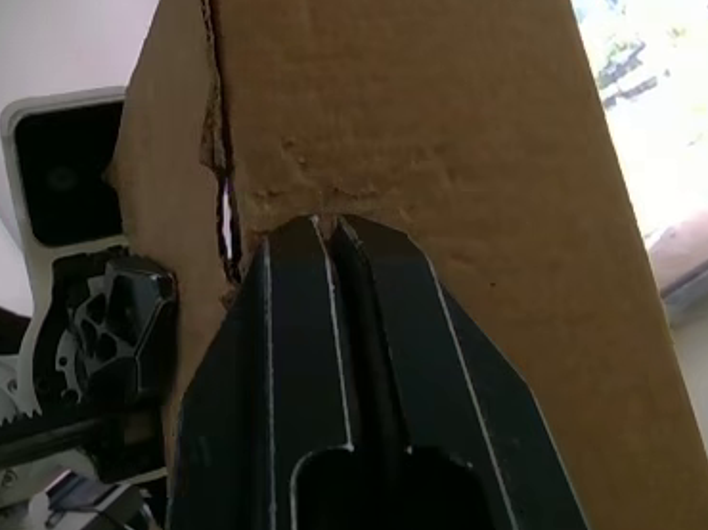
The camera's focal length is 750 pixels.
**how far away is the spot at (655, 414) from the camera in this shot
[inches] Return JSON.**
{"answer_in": 4.8}

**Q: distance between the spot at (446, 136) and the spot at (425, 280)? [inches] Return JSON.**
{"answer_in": 1.7}

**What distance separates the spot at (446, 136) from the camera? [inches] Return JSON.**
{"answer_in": 4.6}

